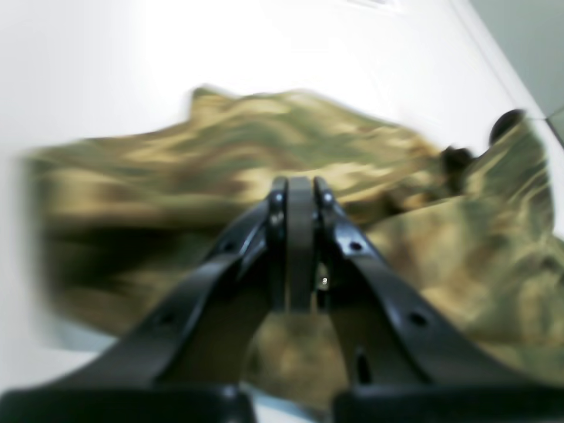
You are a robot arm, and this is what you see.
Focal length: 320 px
1. Estimate the camera's range to the spot at pixel x=392, y=114. (in m)
0.291 m
2. Is the spot at pixel x=22, y=359 nearer the camera than the spot at pixel x=421, y=23 is? (yes/no)
Yes
3. From this vantage point, how far off is the spot at pixel x=510, y=43? (in m)
0.450 m
4. Figure out whether the spot at pixel x=506, y=94 or the spot at pixel x=339, y=41 is nearer the camera.
The spot at pixel x=339, y=41
5. Give me the depth of the spot at pixel x=405, y=108. (in m)
0.301 m
